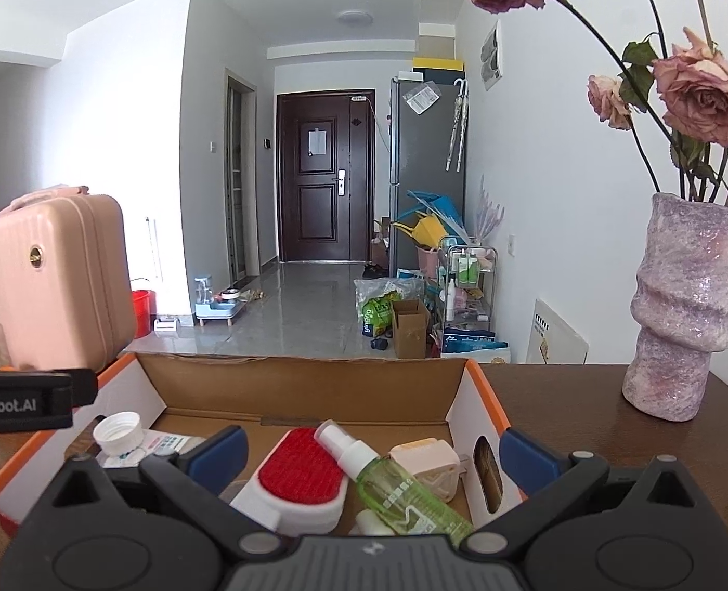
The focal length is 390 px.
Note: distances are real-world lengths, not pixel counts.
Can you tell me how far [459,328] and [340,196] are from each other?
9.970ft

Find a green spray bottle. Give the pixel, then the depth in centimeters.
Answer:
(399,487), 19.9 centimeters

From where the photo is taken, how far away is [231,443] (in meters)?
0.11

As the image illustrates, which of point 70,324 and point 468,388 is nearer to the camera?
point 468,388

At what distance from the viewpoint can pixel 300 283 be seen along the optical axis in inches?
151.60

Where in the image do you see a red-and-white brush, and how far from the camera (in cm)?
[298,476], 19.8 cm

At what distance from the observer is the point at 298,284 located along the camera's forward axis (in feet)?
12.45

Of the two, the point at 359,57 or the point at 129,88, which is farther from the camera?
the point at 359,57

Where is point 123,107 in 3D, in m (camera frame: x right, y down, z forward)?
(-1.772, -1.448, 2.221)

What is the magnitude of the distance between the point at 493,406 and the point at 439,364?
3.24 inches

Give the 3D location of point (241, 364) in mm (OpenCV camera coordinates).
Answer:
(-110, 60, 332)

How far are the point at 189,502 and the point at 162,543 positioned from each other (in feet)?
0.05

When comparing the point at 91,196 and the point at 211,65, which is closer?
the point at 91,196

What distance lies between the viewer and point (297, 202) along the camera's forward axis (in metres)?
4.57

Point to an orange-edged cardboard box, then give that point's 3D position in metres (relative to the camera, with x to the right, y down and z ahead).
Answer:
(482, 394), at (0.088, 0.072, 0.271)

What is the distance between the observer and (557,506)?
0.06 metres

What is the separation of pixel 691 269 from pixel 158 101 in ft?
9.71

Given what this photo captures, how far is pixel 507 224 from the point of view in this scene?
1710 mm

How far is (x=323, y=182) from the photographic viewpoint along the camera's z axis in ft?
14.72

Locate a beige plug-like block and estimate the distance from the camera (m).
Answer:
[425,461], 0.234 m

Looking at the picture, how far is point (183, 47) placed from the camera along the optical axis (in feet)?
6.90
